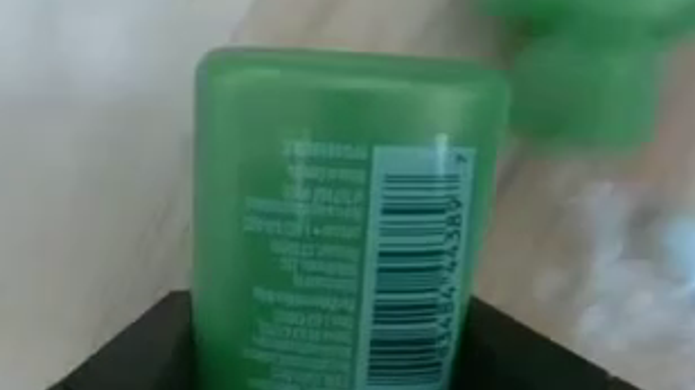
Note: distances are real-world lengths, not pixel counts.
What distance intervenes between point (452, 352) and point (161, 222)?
62mm

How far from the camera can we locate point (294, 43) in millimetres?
128

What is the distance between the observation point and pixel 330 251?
85 millimetres

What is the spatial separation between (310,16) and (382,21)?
0.042 feet

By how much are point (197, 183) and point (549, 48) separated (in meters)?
0.059

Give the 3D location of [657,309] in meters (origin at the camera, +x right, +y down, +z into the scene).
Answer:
(0.057, 0.021, 0.145)

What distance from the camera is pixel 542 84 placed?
0.385 feet

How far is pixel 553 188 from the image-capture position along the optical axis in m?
0.139

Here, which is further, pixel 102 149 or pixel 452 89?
pixel 102 149

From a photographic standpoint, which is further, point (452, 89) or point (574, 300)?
point (574, 300)

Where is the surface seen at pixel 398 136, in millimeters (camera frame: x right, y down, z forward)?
(5, -7, 82)

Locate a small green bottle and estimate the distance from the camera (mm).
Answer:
[346, 260], 85 mm

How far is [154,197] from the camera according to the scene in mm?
127

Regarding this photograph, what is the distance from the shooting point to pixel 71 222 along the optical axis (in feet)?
0.412

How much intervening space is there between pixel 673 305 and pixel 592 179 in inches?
1.12

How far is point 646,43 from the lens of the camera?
0.115 meters

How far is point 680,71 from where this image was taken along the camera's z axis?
0.459ft

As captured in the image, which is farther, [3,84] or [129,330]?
[3,84]
